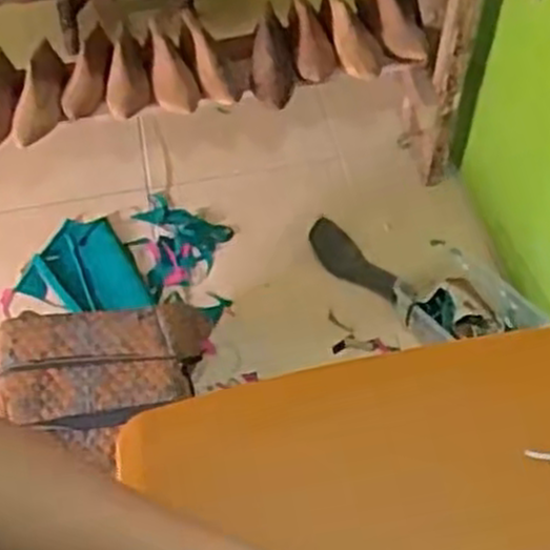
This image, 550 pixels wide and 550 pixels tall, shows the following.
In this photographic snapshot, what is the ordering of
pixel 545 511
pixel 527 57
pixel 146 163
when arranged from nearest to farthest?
pixel 545 511 < pixel 527 57 < pixel 146 163

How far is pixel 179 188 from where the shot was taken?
5.384ft

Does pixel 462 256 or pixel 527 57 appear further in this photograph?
pixel 462 256

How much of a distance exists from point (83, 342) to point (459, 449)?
0.68m

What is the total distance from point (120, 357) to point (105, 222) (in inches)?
20.38

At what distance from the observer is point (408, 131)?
1.67 m

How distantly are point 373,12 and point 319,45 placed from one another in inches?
4.60

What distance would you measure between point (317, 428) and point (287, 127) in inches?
47.41

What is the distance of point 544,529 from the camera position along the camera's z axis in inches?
23.71

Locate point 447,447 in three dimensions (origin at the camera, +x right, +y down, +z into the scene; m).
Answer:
(0.127, 0.127, 0.620)

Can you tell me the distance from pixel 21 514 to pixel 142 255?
121.3cm

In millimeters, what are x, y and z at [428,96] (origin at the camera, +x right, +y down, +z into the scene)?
(269, -314, 1482)

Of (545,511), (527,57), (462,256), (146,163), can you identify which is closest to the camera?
(545,511)

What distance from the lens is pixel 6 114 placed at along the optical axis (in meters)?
1.44

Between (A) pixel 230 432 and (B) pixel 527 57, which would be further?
(B) pixel 527 57

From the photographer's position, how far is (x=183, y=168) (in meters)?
1.68

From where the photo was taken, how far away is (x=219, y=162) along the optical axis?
1694 mm

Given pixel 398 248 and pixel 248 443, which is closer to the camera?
pixel 248 443

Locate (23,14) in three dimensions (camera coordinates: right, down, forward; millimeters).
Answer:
(-526, -545, 1725)

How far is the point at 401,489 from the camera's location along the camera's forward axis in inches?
24.65

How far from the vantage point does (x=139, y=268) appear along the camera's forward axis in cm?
154.1

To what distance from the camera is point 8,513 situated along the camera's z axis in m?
0.36

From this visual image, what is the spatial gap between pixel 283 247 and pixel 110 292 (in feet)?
1.09
